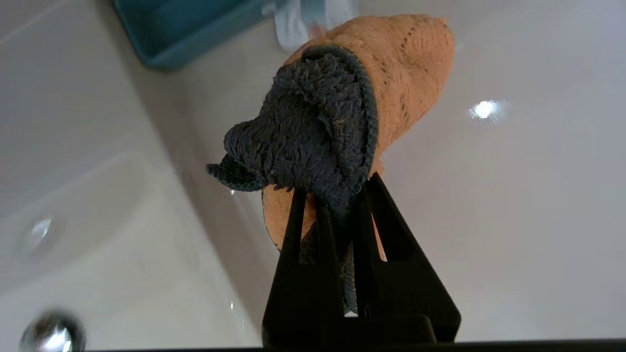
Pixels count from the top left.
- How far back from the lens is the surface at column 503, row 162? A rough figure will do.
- I'd estimate 245 millimeters.
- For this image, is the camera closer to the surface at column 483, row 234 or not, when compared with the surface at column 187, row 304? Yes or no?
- yes
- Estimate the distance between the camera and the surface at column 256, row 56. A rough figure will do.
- It's 273 millimeters away.
